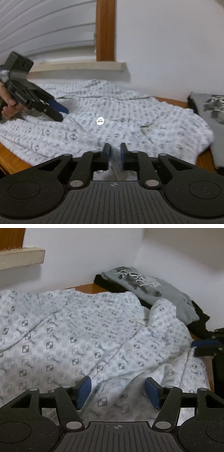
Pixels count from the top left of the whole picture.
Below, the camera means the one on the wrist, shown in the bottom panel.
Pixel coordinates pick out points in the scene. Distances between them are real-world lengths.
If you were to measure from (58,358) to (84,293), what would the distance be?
0.24 meters

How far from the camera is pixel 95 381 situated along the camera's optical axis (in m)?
0.17

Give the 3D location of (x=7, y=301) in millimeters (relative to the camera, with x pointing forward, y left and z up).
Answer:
(208, 178, 65)

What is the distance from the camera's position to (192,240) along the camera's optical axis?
49.4 cm

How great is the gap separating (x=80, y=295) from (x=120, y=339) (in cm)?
17.3

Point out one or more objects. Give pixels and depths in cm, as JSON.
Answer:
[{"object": "white shirt", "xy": [74, 337], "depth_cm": 22.2}, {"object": "wooden table", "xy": [84, 288], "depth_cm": 42.2}, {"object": "folded grey T-shirt", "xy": [147, 286], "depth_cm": 48.1}]

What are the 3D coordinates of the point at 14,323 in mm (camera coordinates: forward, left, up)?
(189, 145, 25)

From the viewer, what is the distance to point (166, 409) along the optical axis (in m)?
0.07

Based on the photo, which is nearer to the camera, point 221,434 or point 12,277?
point 221,434

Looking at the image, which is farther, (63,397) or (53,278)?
(53,278)

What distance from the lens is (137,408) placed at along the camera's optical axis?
0.15m

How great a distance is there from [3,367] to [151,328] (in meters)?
0.26

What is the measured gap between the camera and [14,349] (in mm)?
167

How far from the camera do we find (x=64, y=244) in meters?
0.28

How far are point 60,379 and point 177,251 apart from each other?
0.69m

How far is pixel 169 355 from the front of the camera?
259 mm

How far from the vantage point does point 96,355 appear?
0.21 meters

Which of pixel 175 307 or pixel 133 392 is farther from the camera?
pixel 175 307
